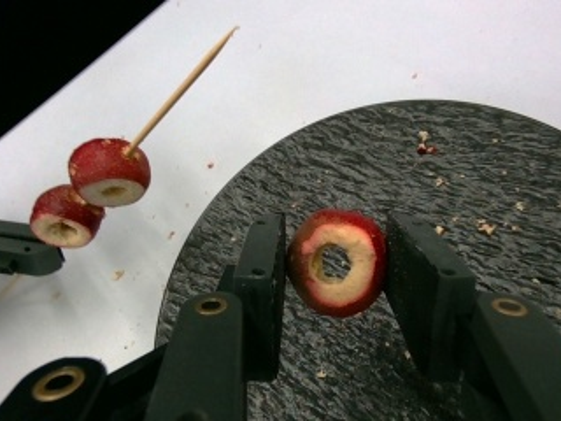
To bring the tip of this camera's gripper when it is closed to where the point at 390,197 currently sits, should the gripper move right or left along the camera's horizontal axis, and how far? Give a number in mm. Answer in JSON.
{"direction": "right", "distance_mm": 38}

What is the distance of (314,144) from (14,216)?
27.1 cm

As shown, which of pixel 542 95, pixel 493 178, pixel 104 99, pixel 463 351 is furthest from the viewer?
pixel 104 99

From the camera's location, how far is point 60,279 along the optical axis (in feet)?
0.872

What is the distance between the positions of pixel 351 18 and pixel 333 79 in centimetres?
6.6

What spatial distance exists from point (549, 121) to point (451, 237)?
0.084 metres

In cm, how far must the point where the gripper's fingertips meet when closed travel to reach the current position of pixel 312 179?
9.4

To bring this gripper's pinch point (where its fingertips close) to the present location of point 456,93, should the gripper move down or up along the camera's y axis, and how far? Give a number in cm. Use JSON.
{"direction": "up", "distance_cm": 7.3}

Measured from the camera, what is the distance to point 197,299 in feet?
0.230

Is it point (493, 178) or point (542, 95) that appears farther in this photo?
point (542, 95)

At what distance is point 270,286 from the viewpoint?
7.2 cm

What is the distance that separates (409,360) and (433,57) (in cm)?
18.4

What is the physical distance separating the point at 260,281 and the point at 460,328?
0.124 ft

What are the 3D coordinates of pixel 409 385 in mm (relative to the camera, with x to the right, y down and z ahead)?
(49, 67, 142)

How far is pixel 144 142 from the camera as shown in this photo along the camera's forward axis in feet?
1.016

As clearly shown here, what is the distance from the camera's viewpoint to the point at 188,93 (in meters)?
0.322

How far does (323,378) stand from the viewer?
15.6 cm

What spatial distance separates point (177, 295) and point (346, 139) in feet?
0.387

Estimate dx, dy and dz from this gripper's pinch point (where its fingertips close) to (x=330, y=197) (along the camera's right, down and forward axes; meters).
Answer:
(0.011, -0.013, 0.084)

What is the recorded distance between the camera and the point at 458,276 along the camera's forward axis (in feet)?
0.219

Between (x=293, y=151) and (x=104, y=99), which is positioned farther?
(x=104, y=99)

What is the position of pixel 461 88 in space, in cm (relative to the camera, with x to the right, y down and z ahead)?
(10.4, -7.0, 21.2)

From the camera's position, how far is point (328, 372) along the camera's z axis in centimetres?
15.6

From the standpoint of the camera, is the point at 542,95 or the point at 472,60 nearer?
the point at 542,95

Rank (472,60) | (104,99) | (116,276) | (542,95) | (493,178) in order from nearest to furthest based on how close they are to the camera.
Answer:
(493,178), (542,95), (472,60), (116,276), (104,99)

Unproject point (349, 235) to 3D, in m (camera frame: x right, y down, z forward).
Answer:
(0.018, 0.007, 0.098)

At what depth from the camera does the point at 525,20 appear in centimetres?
21.9
